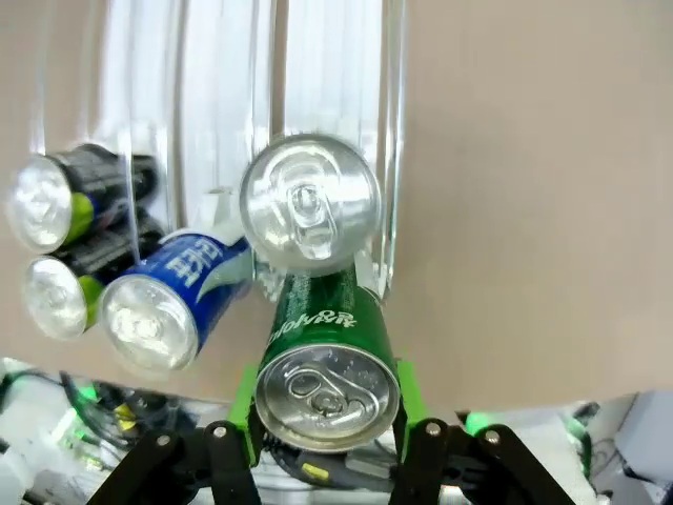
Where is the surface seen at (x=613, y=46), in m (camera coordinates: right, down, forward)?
(0.230, -0.179, 0.219)

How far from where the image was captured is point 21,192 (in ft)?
0.49

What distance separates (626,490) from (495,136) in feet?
6.87

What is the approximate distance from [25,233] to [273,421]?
167 millimetres

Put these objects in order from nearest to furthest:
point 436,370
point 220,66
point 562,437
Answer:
1. point 220,66
2. point 436,370
3. point 562,437

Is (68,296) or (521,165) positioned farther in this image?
(521,165)

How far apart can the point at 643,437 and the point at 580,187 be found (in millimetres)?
1860

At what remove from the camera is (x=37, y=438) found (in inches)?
16.34

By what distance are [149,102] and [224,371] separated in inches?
9.23

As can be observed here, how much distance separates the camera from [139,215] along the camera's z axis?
24.4 cm

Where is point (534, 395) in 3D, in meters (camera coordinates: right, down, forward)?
(0.193, 0.130, 0.323)

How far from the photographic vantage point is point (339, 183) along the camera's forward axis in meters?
0.13

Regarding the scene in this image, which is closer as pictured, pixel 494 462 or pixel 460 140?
pixel 494 462

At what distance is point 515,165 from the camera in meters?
0.26

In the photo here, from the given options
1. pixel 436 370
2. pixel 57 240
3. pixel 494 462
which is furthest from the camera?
pixel 436 370

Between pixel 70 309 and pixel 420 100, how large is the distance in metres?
0.26

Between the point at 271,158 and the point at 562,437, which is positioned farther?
the point at 562,437

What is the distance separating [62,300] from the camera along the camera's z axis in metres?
0.17

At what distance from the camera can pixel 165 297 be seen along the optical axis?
0.15 metres

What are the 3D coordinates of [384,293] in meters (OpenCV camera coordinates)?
(0.036, 0.024, 0.292)

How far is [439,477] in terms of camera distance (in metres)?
0.08

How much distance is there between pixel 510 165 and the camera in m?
0.26

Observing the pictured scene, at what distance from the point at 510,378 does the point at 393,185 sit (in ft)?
0.68
